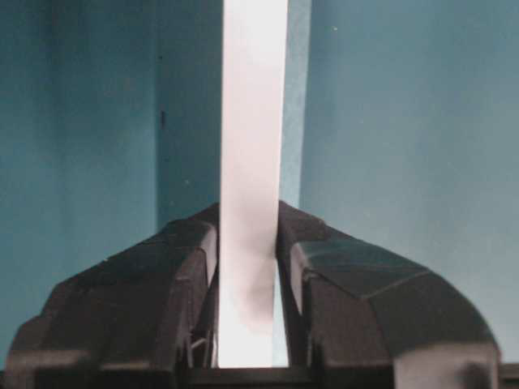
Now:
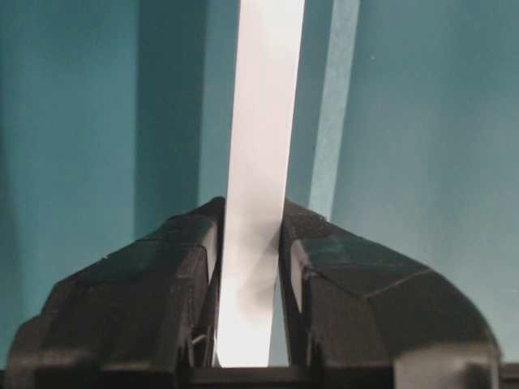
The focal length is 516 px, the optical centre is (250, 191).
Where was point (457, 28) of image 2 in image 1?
[436, 14]
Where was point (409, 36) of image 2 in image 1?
[376, 28]
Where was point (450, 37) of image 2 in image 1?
[428, 25]
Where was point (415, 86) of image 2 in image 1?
[391, 89]
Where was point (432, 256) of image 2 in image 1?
hidden
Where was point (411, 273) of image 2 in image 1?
on the gripper
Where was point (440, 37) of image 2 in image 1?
[416, 26]
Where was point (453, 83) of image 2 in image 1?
[438, 83]
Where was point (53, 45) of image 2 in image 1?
out of view
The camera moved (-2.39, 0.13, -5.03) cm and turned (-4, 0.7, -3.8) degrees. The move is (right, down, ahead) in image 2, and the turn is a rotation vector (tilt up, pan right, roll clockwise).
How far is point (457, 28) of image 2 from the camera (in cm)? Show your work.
Match in image 1: (436, 14)
Lens distortion: small
Corrected for the turn = (436, 14) rotated by (4, -0.7, 3.8) degrees = (446, -13)
Parallax in y = -13 − 28 = -41 px
Pixels from centre = -13 − 191 = -204 px
Depth = (focal length × move down − pixels from centre × move ahead) ÷ parallax = (516 × 0.13 − (-204) × (-5.03)) ÷ (-41) = (67.08 − 1026.12) ÷ (-41) = -959.04 ÷ (-41) = 23.4 cm
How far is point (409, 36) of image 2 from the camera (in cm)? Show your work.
Match in image 1: (376, 28)
Lens distortion: small
Corrected for the turn = (376, 28) rotated by (4, -0.7, 3.8) degrees = (384, -3)
Parallax in y = -3 − 36 = -39 px
Pixels from centre = -3 − 191 = -194 px
Depth = (focal length × move down − pixels from centre × move ahead) ÷ parallax = (516 × 0.13 − (-194) × (-5.03)) ÷ (-39) = (67.08 − 975.82) ÷ (-39) = -908.74 ÷ (-39) = 23.3 cm
